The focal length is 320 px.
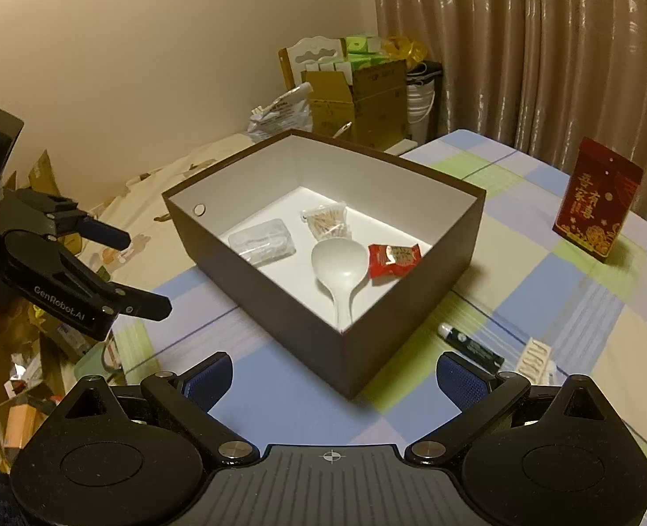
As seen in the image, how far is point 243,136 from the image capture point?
1561mm

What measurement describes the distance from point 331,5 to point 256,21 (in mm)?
474

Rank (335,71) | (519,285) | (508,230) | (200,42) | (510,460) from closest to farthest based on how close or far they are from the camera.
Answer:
1. (510,460)
2. (519,285)
3. (508,230)
4. (335,71)
5. (200,42)

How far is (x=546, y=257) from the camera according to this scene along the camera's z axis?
381mm

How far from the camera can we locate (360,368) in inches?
10.22

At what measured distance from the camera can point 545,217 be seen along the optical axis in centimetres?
44.0

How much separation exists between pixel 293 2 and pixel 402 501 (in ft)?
6.339

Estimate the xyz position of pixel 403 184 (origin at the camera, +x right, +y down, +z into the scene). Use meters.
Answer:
(0.101, -0.099, 0.400)

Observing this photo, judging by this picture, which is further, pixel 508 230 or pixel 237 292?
pixel 508 230

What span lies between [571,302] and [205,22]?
170.8 cm

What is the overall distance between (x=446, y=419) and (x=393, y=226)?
0.912 feet

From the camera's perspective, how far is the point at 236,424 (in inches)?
10.89

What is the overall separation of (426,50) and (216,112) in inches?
43.40

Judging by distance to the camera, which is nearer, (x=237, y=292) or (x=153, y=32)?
(x=237, y=292)

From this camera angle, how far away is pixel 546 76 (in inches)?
38.33

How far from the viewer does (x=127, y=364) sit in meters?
0.340

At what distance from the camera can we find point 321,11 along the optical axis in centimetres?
144.4

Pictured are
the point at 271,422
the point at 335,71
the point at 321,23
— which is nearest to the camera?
the point at 271,422

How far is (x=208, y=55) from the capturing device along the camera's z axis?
128.9 centimetres

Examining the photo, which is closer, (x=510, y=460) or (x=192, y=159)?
(x=510, y=460)

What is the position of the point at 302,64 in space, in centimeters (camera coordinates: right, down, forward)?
(-10.0, -89.0, 127.9)

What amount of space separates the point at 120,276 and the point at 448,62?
5.565 feet

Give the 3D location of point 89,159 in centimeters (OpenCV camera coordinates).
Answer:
(-111.1, -50.1, 121.6)
